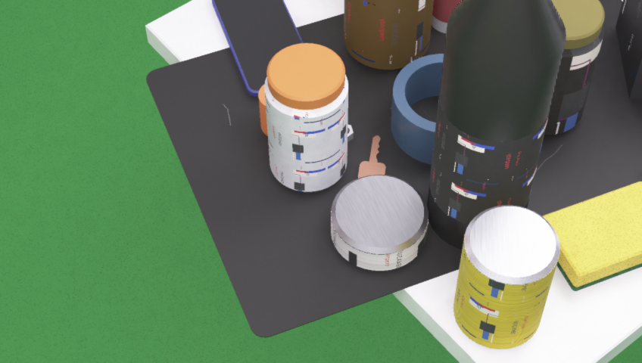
- distance camera to the can seen at 505,276: 87.3 cm
- measured distance the spot at 296,35 to the sponge seen at 599,237: 37.1 cm
- nearer to lens (the key seen at 372,163 / the spot at 114,135): the key seen at 372,163
- the spot at 296,35 vs the sponge seen at 599,237 depth delta: 17.3 cm
- the spot at 631,33/the jar seen at 306,116 closer to camera: the jar seen at 306,116
- measured distance the key seen at 372,163 to the jar seen at 306,116: 12.7 cm
- 3D dist the can seen at 505,276 to the spot at 482,318: 6.4 cm
